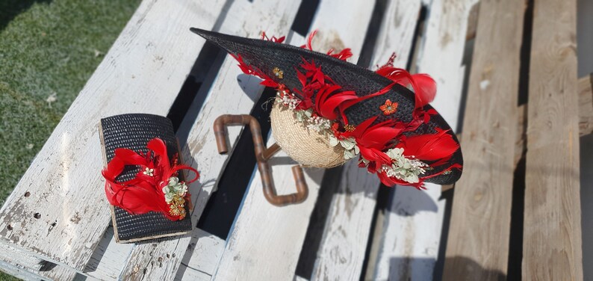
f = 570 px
the black woven clutch bag at (137,142) maximum length - 18.8 cm
farther from lens, the black wide-brim hat at (347,81) or the black woven clutch bag at (137,142) - the black woven clutch bag
approx. length of the black wide-brim hat at (347,81) - 39.3 cm
the rusty metal handle at (261,159) depth (from camera) - 103.1 cm
